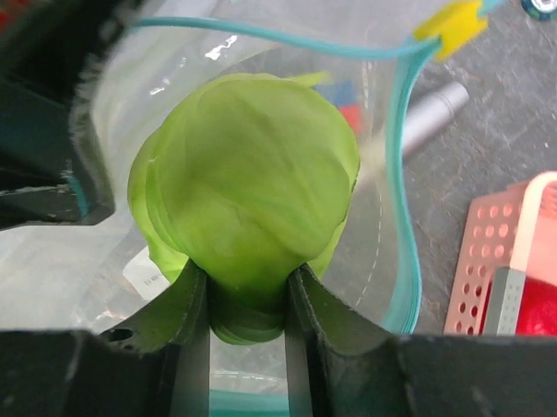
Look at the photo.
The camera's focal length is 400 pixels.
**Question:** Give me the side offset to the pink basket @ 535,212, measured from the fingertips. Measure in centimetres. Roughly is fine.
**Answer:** right: 17

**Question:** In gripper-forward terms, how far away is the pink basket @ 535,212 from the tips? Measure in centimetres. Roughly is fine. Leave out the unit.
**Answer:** 7

